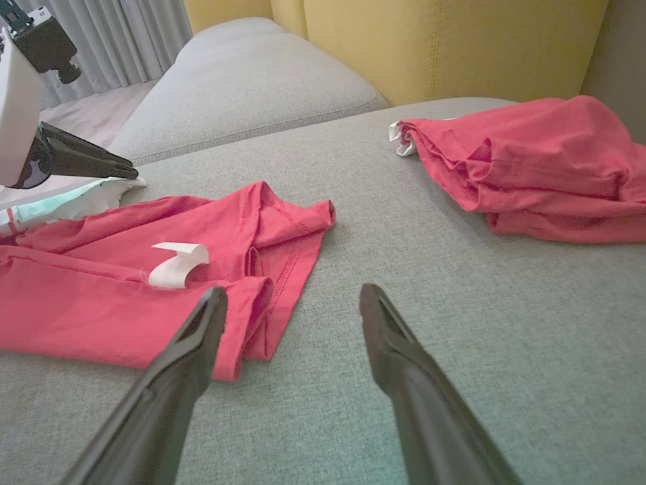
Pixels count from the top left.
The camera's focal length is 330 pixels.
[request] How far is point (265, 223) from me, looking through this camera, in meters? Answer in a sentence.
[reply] From where the picture was taken, point (265, 223) is about 0.223 meters away.
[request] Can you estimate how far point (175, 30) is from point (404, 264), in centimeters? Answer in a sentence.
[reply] The actual distance between point (404, 264) and point (175, 30) is close to 368.2 centimeters.
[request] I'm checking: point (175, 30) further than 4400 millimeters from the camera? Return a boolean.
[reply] False
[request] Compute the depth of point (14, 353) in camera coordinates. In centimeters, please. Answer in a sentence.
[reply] From the viewpoint of this photo, point (14, 353) is 17.2 centimeters away.
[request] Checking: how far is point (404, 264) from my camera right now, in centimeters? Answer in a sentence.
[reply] Measured from the camera, point (404, 264) is 20.4 centimeters away.
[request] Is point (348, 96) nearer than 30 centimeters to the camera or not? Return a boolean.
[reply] False
